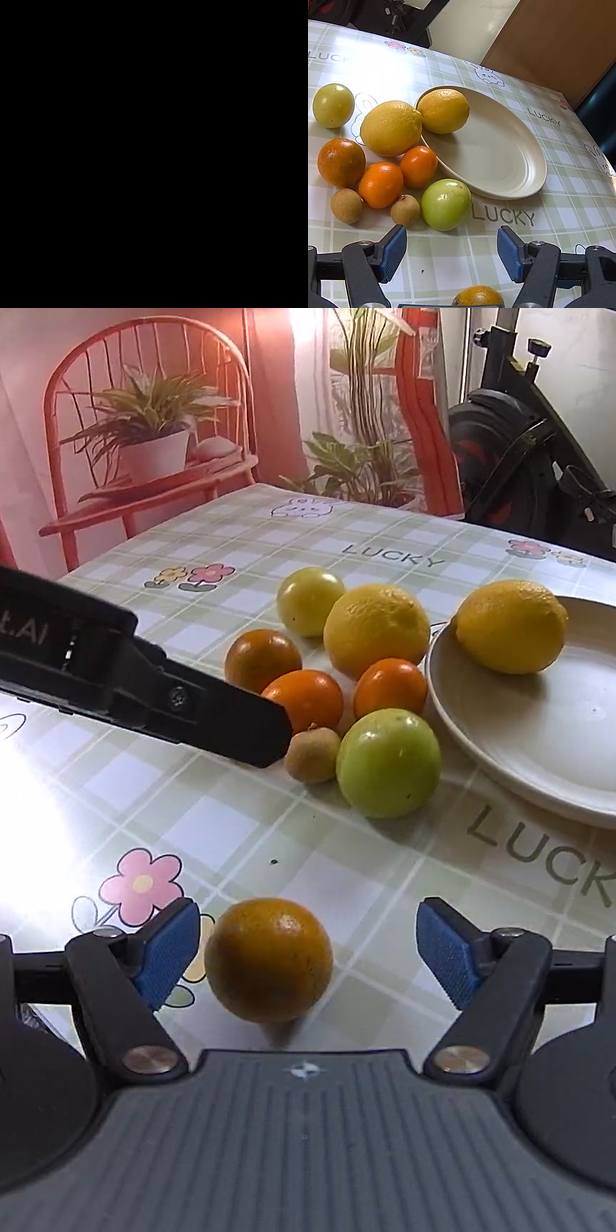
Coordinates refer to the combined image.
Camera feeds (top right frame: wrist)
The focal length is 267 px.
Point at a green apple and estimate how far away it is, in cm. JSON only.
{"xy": [446, 204], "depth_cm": 22.5}
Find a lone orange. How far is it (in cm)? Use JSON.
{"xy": [477, 296], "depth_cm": 18.5}
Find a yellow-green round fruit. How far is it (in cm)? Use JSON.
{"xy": [333, 106], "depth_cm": 24.1}
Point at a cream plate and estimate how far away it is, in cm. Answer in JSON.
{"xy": [503, 156], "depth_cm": 36.4}
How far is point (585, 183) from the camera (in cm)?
42.3
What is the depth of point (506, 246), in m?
0.120
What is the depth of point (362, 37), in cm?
42.6
